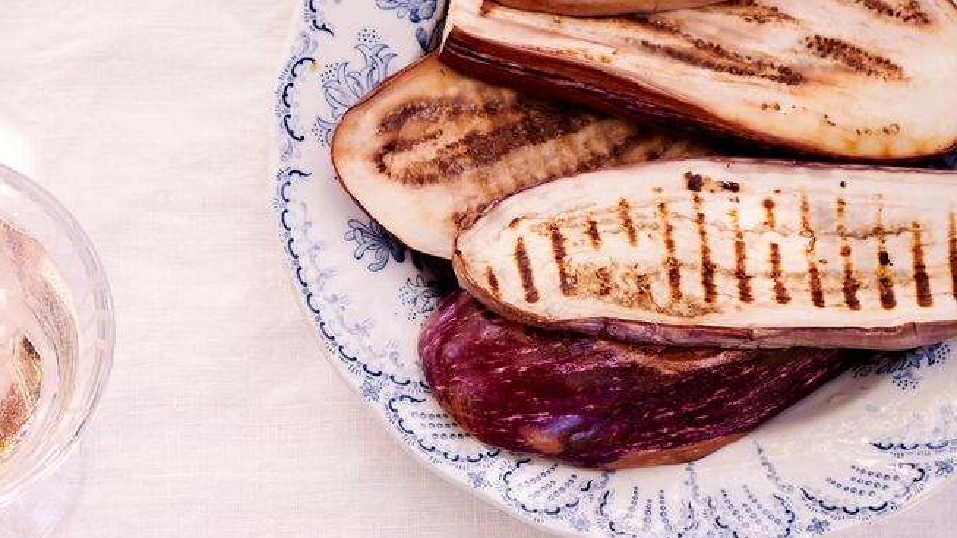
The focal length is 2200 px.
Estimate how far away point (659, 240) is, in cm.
59.7
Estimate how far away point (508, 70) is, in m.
0.610
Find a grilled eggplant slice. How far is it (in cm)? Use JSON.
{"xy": [603, 389], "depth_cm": 59.2}
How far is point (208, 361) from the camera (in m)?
0.659
